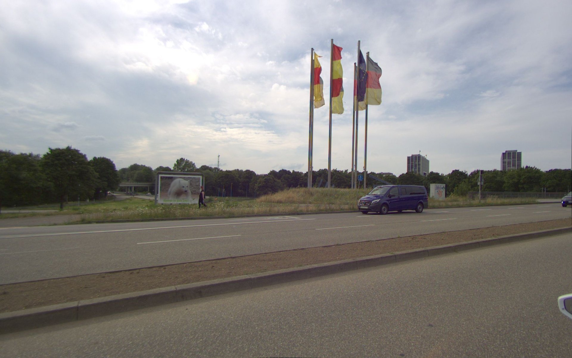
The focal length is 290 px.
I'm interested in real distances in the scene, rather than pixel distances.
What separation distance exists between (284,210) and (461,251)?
13114mm

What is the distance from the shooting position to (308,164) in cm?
4024

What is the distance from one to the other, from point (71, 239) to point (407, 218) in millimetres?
13145

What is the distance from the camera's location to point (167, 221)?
13.9 meters

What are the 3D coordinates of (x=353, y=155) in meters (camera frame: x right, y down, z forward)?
(8.46, -3.17, 38.10)

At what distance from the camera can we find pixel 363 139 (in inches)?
1612

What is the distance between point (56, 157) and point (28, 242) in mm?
64810

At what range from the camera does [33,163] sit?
172 ft

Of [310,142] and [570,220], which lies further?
[310,142]

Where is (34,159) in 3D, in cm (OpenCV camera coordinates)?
(-4616, -377, 5329)

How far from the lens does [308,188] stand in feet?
115

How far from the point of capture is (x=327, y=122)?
123 ft

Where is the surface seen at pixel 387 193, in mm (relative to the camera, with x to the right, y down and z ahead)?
(6460, 780, 19024)

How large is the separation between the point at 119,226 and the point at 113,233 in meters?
2.48

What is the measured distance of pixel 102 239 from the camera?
28.0 ft

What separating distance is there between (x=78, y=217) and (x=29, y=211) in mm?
59149

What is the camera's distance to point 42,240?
27.9ft

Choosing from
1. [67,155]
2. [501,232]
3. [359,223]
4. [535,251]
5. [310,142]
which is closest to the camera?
[535,251]

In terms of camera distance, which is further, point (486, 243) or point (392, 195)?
point (392, 195)

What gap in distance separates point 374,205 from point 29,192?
2418 inches

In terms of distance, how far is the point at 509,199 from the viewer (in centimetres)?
3406

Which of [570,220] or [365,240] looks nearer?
[365,240]

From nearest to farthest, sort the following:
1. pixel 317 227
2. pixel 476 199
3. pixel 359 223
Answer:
pixel 317 227
pixel 359 223
pixel 476 199
